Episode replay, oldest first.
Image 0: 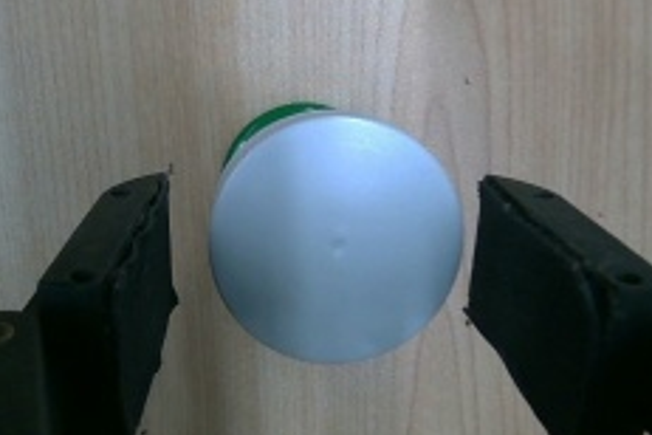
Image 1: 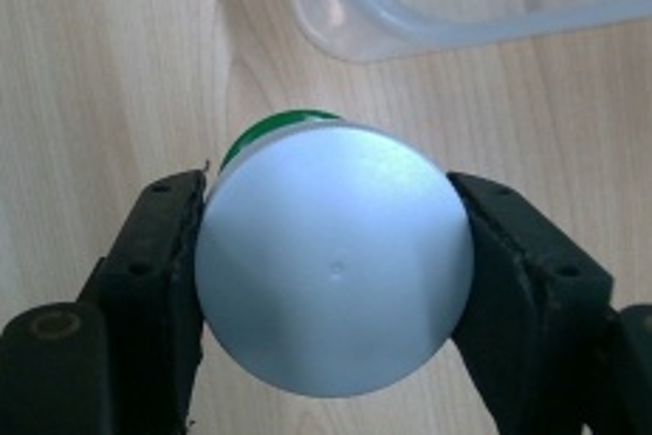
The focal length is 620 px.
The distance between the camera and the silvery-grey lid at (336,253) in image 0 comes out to 96 millimeters.
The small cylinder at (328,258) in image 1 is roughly 39 millimeters across.
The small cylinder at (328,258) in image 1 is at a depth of 86 millimeters.
